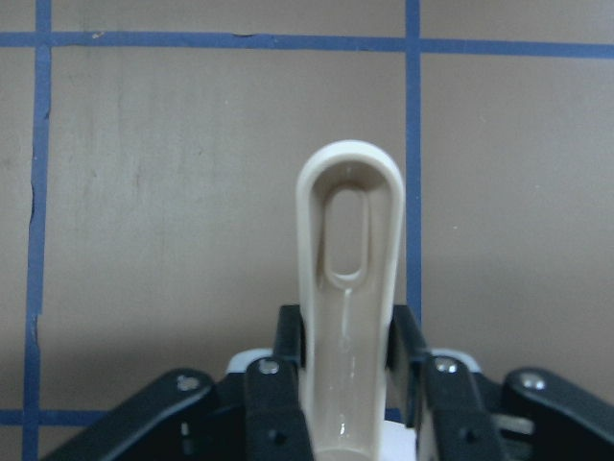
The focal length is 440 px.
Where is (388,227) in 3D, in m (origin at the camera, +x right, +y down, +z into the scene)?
(0.026, -0.001, 0.152)

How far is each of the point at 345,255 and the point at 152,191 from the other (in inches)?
5.16

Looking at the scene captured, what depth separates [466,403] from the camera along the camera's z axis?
90mm

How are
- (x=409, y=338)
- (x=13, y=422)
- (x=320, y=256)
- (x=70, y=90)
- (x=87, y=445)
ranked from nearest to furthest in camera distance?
(x=87, y=445) → (x=409, y=338) → (x=320, y=256) → (x=13, y=422) → (x=70, y=90)

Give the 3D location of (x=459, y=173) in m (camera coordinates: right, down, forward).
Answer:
(0.096, -0.036, 0.289)

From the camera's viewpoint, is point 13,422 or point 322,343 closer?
point 322,343

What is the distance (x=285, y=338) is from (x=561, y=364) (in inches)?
8.95

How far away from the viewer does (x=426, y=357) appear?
0.370 ft

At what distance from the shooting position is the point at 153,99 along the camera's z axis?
0.292 metres

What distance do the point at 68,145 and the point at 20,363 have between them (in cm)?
14.0

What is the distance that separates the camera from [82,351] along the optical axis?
0.273 m

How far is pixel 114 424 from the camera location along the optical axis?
0.087m

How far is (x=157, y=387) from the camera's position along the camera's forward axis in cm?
9.9

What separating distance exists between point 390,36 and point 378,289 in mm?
211

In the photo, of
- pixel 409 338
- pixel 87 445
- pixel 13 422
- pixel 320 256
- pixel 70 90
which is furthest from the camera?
pixel 70 90

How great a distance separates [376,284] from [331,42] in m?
0.203

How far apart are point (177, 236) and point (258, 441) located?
0.219 meters

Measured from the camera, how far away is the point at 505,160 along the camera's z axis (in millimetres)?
290

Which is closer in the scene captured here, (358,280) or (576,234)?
(358,280)

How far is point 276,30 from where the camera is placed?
0.298m

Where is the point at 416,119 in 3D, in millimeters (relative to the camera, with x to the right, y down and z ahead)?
(70, -72, 293)

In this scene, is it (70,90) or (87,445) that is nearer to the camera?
(87,445)

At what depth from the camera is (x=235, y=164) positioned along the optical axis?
0.287 metres
